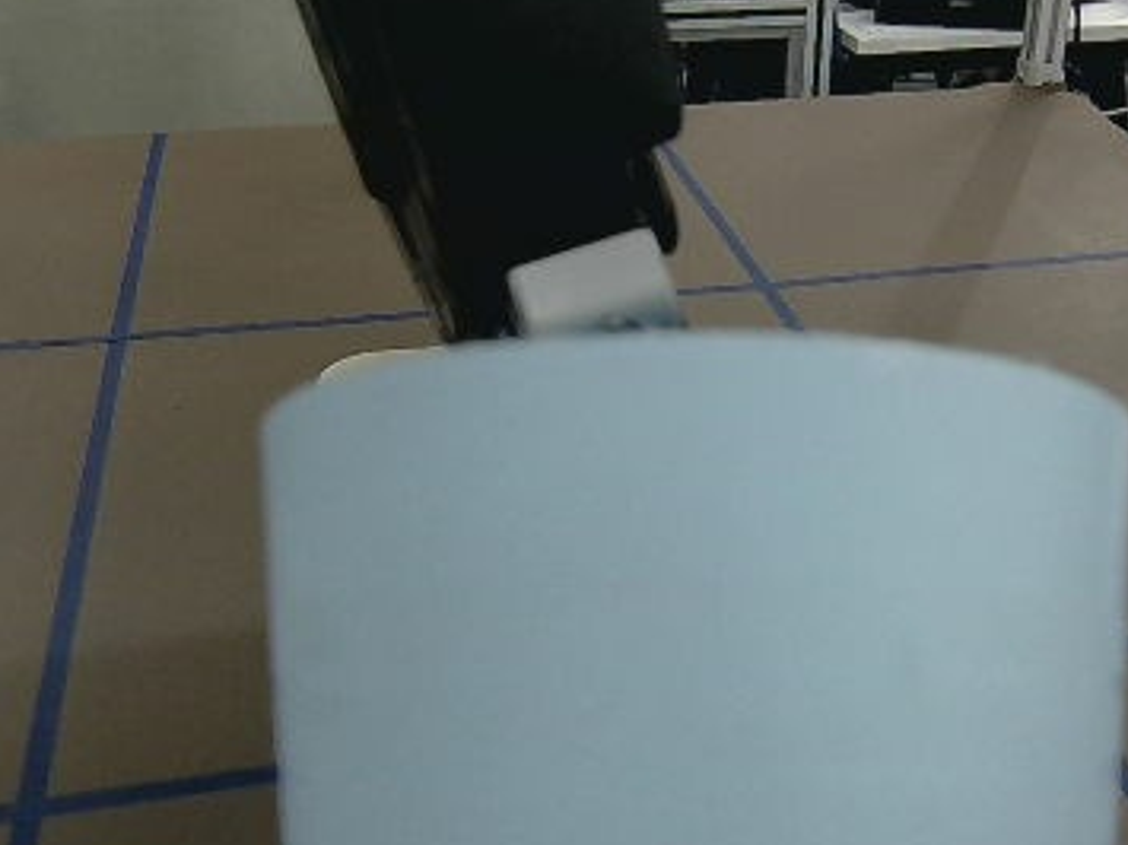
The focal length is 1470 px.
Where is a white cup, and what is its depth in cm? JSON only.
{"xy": [697, 655], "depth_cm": 13.2}
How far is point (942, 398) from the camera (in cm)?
13.7
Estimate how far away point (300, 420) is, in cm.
14.9
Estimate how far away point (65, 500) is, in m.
0.714
